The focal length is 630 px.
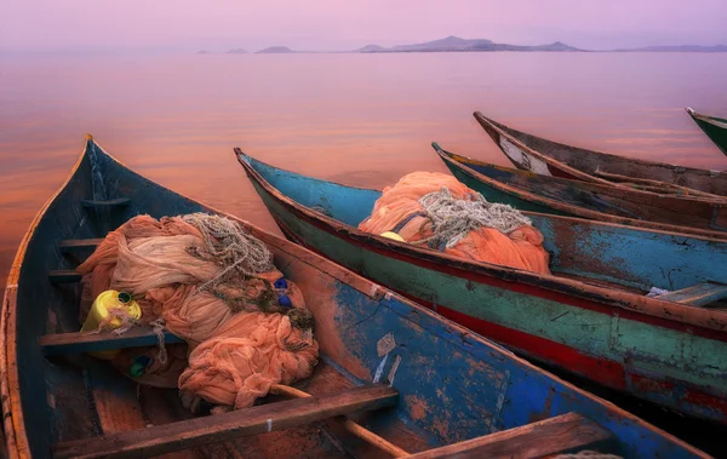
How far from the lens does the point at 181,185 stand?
31.0 feet

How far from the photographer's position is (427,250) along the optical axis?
406 centimetres

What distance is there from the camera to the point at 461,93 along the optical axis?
26.3 meters

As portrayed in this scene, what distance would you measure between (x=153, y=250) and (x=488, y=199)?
3.48 metres

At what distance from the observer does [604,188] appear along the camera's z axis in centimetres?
572

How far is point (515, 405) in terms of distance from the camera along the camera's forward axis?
2625mm

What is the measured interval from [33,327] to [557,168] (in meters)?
5.44

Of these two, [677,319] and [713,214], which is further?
[713,214]

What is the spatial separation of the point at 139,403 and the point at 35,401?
823 millimetres

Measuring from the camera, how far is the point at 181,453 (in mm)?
2867

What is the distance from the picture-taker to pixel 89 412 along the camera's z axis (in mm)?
3047

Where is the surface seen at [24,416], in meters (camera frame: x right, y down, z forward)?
(-1.22, 0.67, 2.25)

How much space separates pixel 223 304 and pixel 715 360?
2508 millimetres

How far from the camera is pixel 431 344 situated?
3021 millimetres

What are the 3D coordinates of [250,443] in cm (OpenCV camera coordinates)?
(-54, 103, 299)

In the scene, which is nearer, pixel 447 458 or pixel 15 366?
pixel 447 458

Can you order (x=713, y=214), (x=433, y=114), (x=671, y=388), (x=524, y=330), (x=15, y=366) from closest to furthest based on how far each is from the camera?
(x=15, y=366), (x=671, y=388), (x=524, y=330), (x=713, y=214), (x=433, y=114)

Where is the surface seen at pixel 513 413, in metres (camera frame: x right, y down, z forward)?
(0.63, 0.78, 2.63)

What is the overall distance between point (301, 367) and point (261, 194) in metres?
2.85

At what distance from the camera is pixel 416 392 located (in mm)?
3051

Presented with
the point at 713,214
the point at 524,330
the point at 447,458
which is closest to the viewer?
the point at 447,458

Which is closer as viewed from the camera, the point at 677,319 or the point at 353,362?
the point at 677,319

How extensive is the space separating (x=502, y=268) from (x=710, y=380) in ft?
3.90
